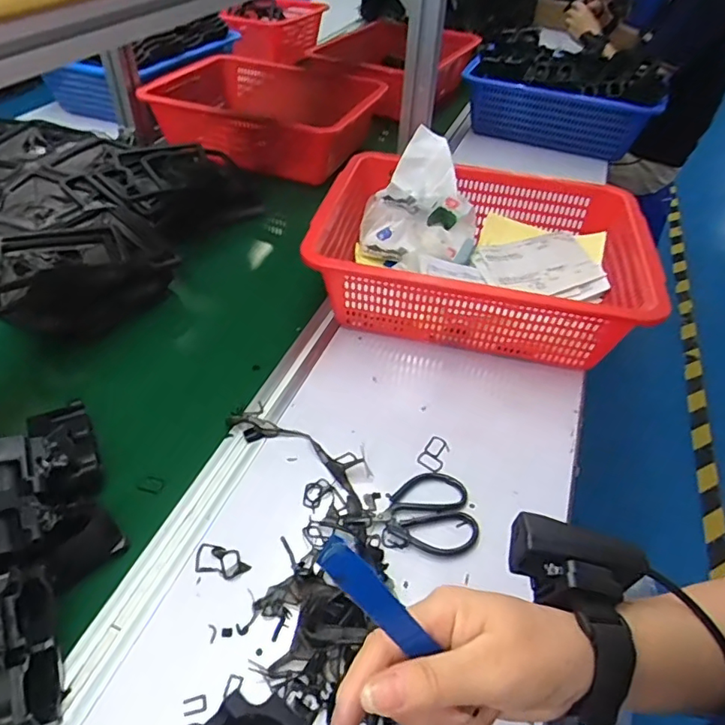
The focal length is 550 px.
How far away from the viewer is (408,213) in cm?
73.0

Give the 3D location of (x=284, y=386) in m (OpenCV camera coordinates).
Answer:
(-0.092, 0.028, 0.647)

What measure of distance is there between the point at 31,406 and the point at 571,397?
2.180 feet

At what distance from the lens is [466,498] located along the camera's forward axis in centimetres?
51.4

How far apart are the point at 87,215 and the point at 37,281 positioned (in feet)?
0.53

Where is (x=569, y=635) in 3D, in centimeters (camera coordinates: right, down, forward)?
(10.1, 13.4, 26.7)

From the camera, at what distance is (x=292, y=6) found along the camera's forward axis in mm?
1447

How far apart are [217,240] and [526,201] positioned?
22.44 inches

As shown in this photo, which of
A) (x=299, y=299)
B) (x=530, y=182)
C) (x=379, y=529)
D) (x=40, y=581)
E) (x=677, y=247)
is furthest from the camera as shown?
(x=677, y=247)

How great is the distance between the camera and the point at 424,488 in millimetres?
515

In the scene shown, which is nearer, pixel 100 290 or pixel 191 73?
pixel 100 290

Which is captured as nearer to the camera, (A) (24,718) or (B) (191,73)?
(A) (24,718)

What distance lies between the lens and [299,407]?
58.0cm

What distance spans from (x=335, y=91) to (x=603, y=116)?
533 millimetres

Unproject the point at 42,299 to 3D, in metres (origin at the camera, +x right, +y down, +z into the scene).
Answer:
(-0.363, -0.072, 0.619)

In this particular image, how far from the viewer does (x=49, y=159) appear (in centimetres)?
90.8

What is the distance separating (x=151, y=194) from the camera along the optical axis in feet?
2.74

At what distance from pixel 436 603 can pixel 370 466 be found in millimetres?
264

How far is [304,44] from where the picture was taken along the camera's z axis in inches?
57.14

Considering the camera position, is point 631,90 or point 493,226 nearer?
point 493,226

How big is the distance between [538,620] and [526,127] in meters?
1.09

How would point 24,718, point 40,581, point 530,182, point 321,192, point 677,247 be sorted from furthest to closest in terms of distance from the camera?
point 677,247, point 321,192, point 530,182, point 40,581, point 24,718

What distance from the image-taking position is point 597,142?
44.49 inches
